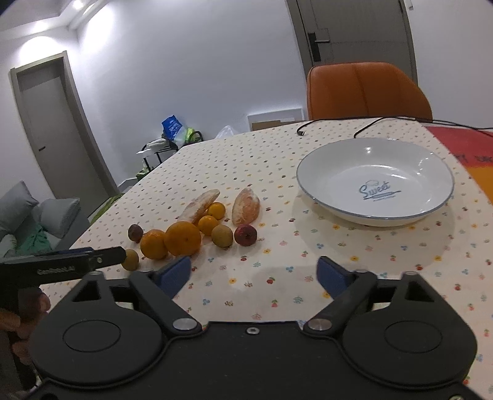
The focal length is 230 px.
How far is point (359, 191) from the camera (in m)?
0.27
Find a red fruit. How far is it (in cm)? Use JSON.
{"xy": [245, 234], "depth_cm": 24.3}
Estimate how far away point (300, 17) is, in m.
1.21
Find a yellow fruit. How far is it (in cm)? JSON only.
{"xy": [184, 238], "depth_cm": 24.6}
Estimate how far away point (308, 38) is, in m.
1.30
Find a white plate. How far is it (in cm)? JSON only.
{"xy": [370, 181], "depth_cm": 28.5}
